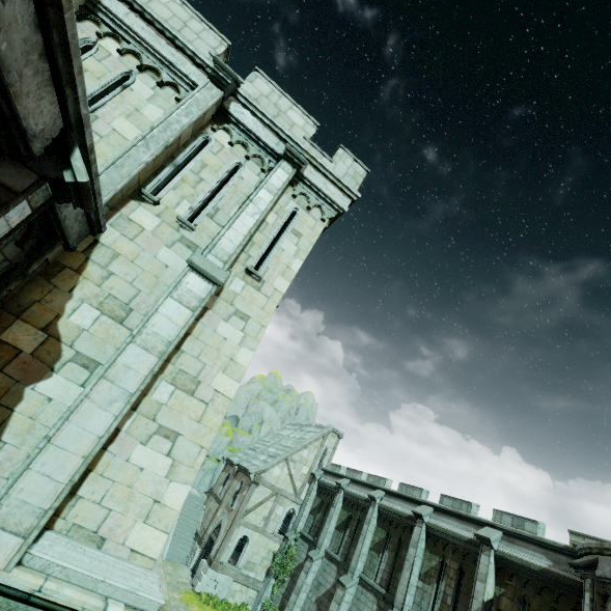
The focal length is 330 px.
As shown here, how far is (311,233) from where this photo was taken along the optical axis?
31.1 ft

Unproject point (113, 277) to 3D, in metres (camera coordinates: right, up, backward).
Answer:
(-3.89, 0.57, -6.80)

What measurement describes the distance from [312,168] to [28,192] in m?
7.29

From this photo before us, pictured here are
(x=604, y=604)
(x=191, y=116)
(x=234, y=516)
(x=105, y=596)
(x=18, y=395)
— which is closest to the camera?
(x=105, y=596)

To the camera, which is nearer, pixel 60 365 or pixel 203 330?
pixel 60 365

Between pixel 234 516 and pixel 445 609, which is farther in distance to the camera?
pixel 234 516

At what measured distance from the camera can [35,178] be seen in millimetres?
4053

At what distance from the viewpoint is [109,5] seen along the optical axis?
8.21 metres

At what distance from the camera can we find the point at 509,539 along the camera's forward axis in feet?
42.2

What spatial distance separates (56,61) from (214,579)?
27.0m

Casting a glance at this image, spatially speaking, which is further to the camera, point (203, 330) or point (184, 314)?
point (203, 330)

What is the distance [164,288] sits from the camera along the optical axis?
7207mm

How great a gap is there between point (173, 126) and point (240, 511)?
2419 centimetres

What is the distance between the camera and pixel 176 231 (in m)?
7.76

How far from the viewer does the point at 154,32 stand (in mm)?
8618

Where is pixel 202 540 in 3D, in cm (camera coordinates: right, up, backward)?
(-776, -1777, -2480)

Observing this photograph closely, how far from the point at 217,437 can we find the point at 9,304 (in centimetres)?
3579

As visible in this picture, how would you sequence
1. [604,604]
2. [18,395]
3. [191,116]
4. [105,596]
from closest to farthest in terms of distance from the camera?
[105,596] < [18,395] < [191,116] < [604,604]

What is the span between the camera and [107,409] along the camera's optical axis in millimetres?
5609

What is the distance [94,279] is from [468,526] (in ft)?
56.6

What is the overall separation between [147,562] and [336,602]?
16.4 metres

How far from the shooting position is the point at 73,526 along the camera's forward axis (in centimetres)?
529

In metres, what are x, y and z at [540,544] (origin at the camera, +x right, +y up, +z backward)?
(8.66, -8.78, -11.93)
